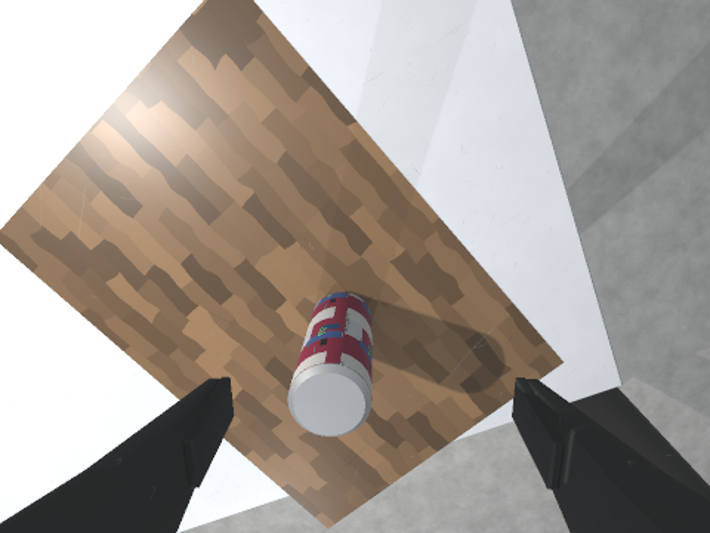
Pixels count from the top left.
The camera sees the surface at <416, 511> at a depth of 147.4 centimetres.
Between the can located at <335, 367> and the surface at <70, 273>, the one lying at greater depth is the surface at <70, 273>.
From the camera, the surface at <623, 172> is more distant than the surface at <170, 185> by 75.4 centimetres.
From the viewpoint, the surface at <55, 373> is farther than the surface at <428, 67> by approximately 9.2 centimetres.
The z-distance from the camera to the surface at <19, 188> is 38.8 centimetres.
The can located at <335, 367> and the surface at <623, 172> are 113.7 centimetres apart.
